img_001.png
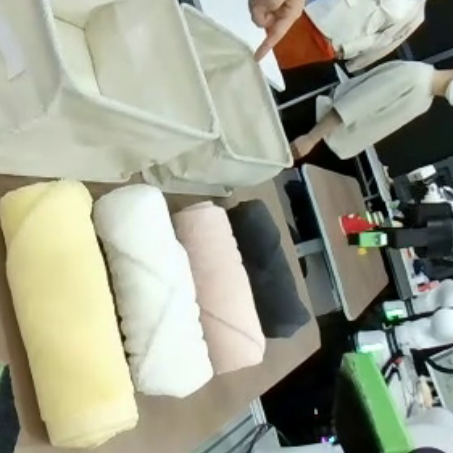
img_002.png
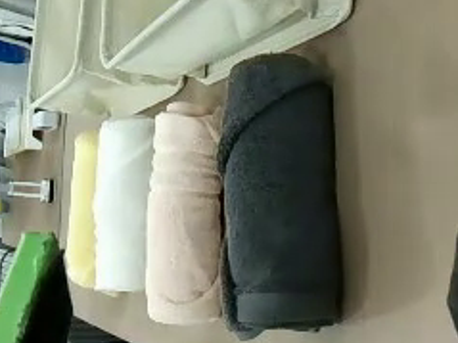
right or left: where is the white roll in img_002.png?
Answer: left
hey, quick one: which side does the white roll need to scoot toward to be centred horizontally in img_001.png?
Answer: right
